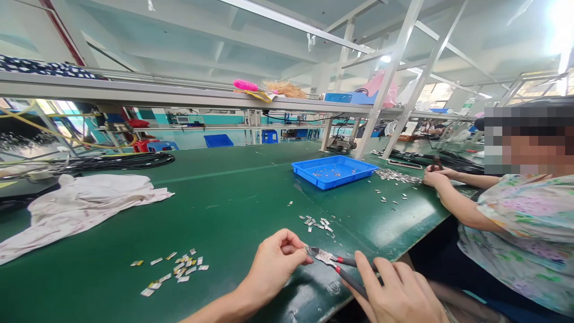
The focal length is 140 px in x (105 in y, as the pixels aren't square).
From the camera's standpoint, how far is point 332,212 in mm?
431

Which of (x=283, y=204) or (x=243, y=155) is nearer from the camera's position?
(x=283, y=204)

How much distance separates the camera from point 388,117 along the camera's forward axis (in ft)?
3.089

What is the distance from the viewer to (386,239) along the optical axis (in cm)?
33.8

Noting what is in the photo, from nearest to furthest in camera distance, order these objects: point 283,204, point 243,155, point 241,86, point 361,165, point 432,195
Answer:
point 241,86 < point 283,204 < point 432,195 < point 361,165 < point 243,155

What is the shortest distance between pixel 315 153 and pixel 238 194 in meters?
0.803

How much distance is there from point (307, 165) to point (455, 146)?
245.5 cm

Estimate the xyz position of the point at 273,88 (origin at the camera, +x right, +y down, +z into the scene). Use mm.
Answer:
(-52, -349, 502)

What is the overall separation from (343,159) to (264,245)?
0.770 meters

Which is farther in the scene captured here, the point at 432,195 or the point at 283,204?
the point at 432,195

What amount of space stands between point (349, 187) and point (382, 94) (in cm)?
61.6

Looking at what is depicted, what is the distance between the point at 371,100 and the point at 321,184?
0.643 metres

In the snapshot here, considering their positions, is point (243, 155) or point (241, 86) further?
point (243, 155)

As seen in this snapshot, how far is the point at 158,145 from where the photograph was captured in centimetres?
224.0

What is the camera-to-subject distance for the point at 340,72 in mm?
838

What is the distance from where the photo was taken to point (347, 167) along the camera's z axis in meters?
0.805

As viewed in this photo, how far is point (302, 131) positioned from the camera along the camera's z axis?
509.2 centimetres

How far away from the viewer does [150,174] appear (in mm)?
639

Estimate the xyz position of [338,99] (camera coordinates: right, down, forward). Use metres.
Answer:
(0.244, -0.387, 0.661)

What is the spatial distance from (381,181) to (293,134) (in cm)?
473.2

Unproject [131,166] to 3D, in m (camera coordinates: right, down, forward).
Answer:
(-0.832, 0.036, 0.738)

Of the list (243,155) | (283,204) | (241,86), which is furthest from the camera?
(243,155)

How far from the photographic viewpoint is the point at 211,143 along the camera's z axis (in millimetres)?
2891
